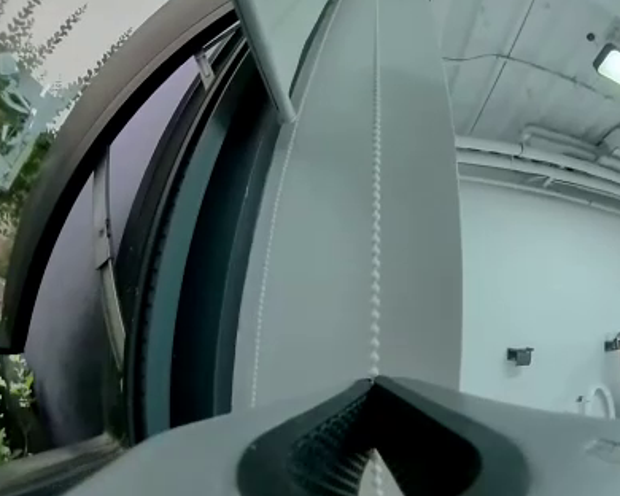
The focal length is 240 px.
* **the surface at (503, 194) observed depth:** 1601 millimetres
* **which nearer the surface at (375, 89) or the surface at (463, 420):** the surface at (463, 420)
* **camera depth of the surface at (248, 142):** 269 millimetres
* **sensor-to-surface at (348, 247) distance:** 241 millimetres
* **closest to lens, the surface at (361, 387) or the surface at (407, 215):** the surface at (361, 387)
